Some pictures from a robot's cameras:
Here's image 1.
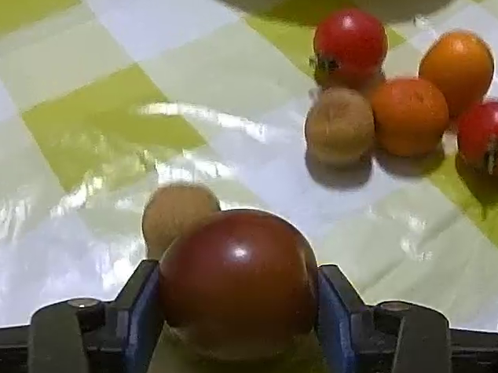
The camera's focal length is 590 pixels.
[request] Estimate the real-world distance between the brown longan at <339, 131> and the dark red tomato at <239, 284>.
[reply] 0.086 metres
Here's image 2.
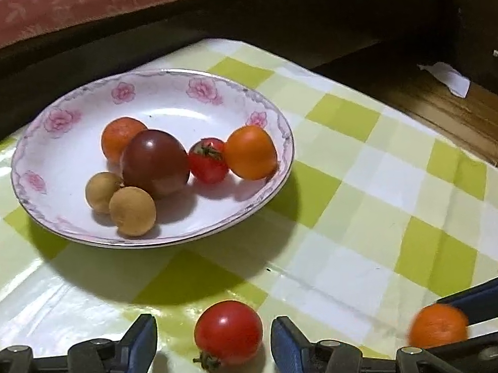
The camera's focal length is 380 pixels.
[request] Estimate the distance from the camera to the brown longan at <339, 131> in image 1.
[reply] 0.196 metres
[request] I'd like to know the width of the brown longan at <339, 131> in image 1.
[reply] 0.024 metres
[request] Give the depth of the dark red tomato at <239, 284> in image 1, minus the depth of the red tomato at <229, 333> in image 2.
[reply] -0.024 metres
